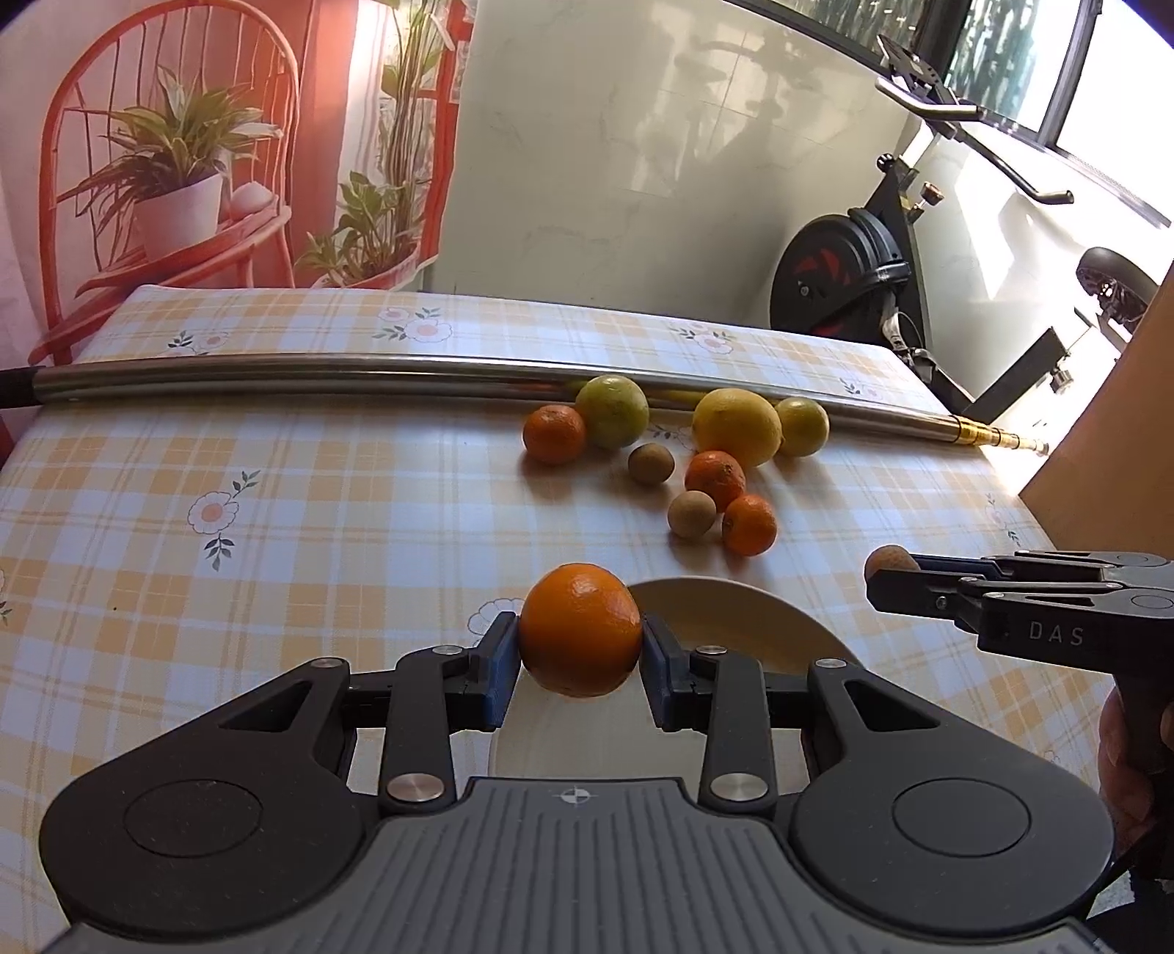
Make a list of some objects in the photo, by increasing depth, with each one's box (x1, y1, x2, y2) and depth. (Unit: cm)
1. white plate: [489, 577, 856, 797], 21.3 cm
2. metal pole: [32, 354, 1048, 453], 32.1 cm
3. green lime: [575, 375, 649, 449], 33.4 cm
4. yellow lemon: [692, 388, 782, 468], 33.9 cm
5. green lime: [776, 397, 830, 457], 37.5 cm
6. green potted plant: [299, 0, 454, 289], 91.6 cm
7. black exercise bike: [770, 36, 1156, 423], 111.4 cm

